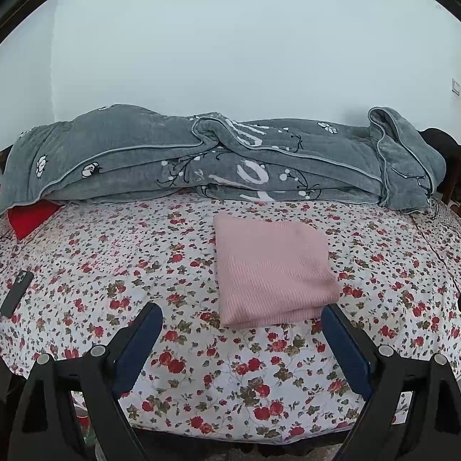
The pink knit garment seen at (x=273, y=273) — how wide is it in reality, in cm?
19.8 cm

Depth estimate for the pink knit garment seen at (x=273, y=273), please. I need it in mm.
342 mm

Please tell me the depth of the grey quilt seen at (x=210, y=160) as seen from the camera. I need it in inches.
23.3 in

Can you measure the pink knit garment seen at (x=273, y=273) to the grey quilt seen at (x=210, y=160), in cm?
41.1 cm

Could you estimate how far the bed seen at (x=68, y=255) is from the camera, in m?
0.437 m

